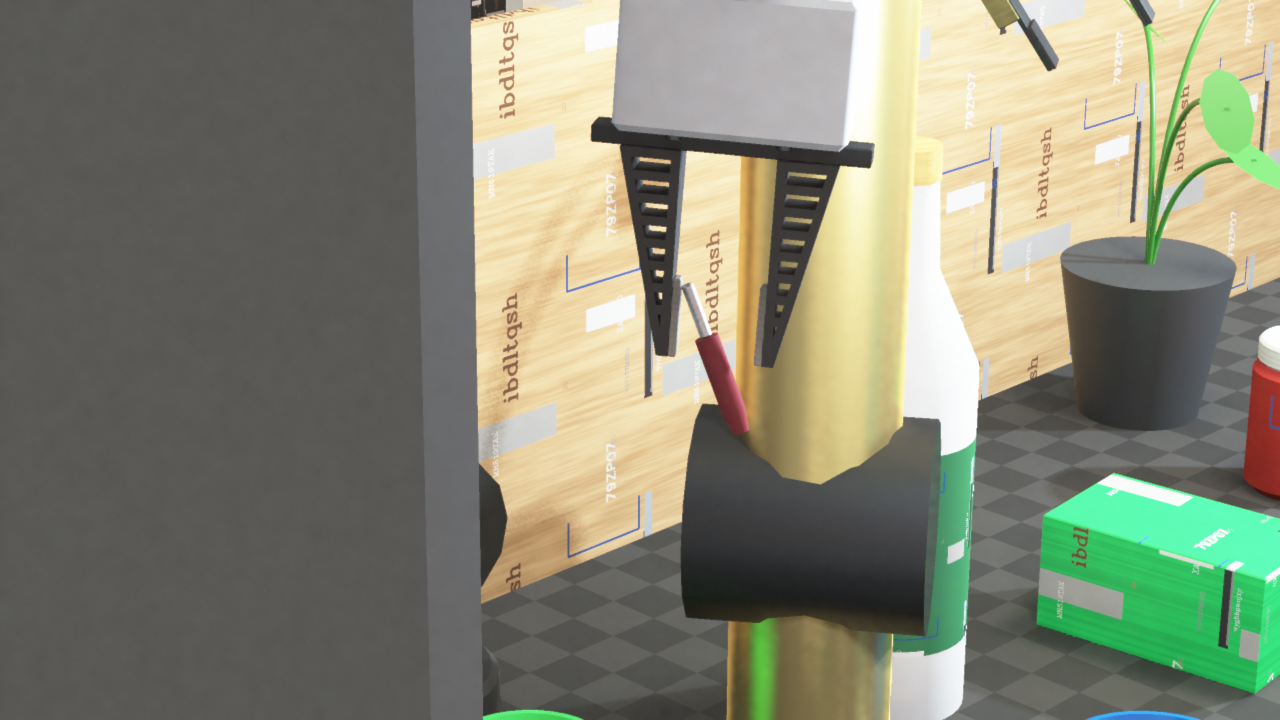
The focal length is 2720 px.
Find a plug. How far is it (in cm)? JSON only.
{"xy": [717, 366], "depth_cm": 85.1}
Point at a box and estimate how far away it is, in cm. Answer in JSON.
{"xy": [1165, 580], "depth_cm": 145.4}
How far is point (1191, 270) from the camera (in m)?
1.779
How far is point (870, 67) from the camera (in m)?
1.138
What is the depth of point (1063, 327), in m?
2.464
